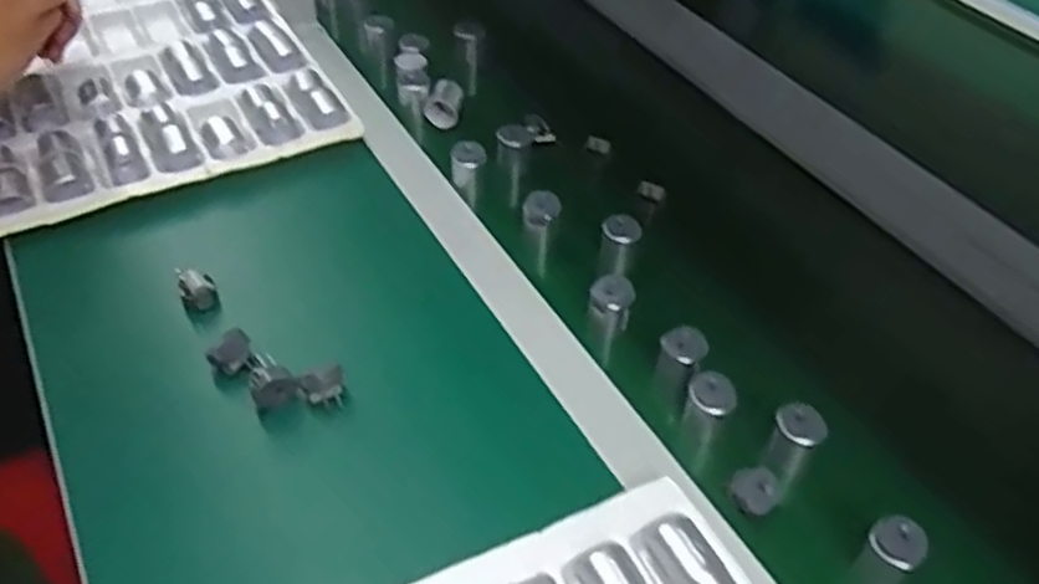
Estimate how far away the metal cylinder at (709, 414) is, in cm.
58.2
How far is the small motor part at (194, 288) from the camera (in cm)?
62.6
